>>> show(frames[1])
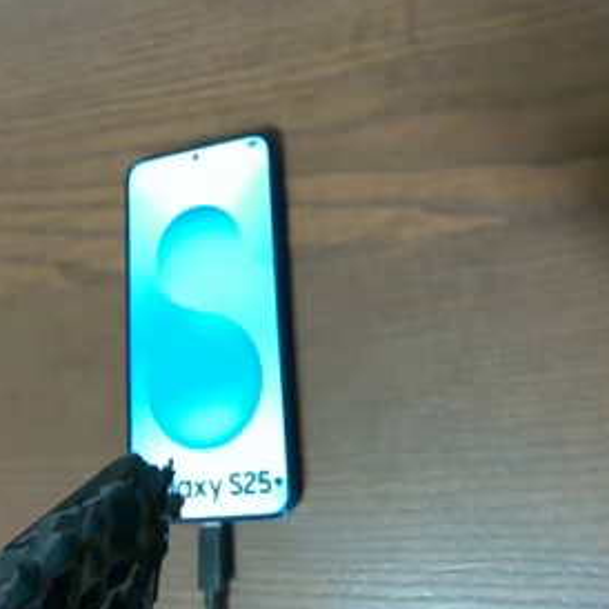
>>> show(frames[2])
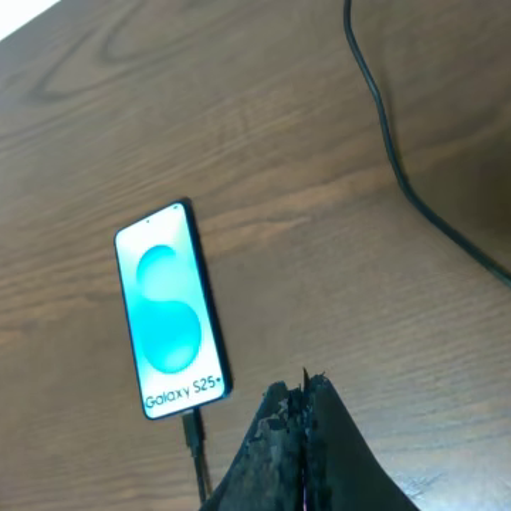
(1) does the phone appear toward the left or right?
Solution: Left.
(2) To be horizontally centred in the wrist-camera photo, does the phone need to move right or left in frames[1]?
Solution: Right.
